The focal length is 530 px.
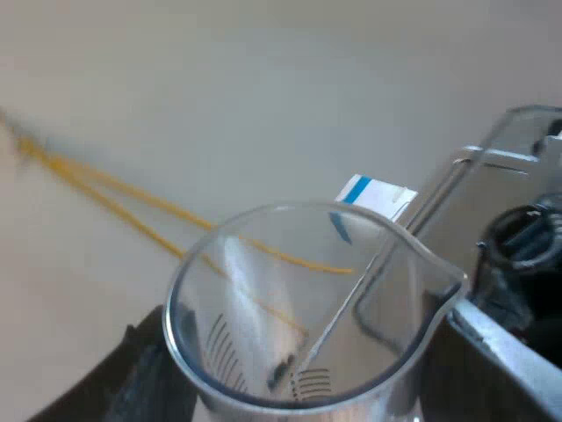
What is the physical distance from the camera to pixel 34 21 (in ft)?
2.65

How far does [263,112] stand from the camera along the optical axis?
1.00m

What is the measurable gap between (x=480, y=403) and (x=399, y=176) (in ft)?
2.68

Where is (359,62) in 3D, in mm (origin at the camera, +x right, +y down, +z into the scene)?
(137, -310, 1026)

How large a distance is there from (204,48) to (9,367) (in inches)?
24.57

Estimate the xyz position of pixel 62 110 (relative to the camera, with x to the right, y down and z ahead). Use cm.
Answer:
(-35.7, -18.1, 85.1)

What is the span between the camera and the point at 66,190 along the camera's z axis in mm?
868

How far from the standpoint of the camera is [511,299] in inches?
8.68

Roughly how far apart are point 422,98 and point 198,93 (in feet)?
1.30

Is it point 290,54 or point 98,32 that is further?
point 290,54

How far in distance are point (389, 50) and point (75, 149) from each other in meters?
0.60

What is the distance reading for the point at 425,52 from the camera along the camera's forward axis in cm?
100.1

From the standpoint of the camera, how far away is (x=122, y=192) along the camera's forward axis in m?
0.91

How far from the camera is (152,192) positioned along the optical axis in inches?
36.90

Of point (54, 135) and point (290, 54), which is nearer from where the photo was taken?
point (54, 135)

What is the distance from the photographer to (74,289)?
895 mm

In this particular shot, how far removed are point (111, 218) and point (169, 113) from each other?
0.21m

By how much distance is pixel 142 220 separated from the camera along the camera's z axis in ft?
3.04

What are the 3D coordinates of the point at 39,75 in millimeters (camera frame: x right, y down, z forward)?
(-381, -229, 825)

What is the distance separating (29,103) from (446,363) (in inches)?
34.93
